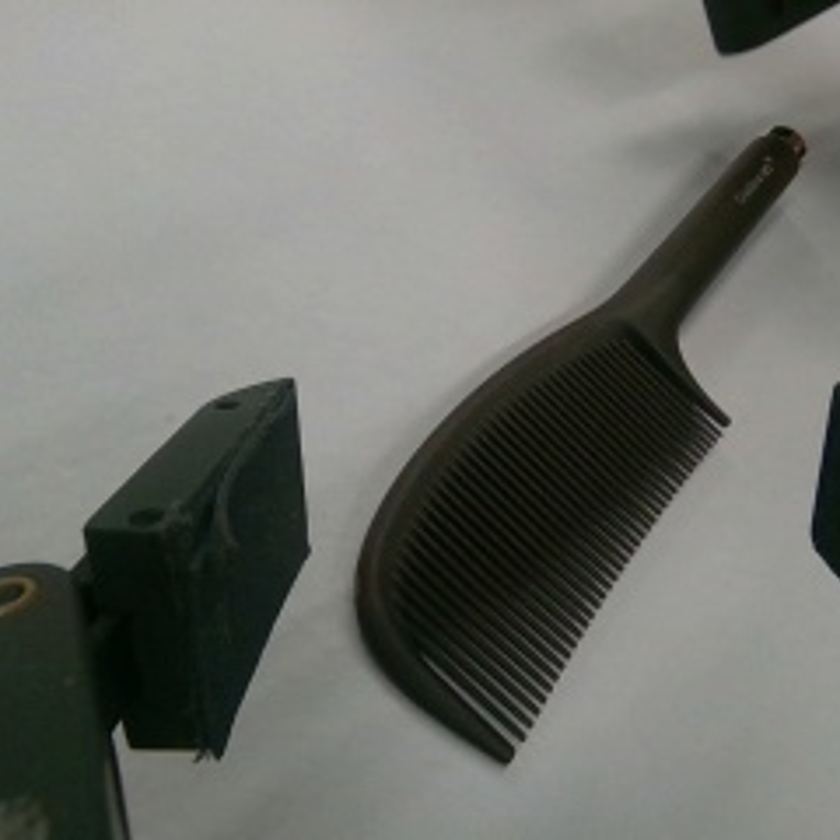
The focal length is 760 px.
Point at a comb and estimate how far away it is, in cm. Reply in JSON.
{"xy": [537, 509], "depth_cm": 16.6}
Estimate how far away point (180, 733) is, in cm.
6.9
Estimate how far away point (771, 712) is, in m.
0.167
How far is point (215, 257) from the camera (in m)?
0.176
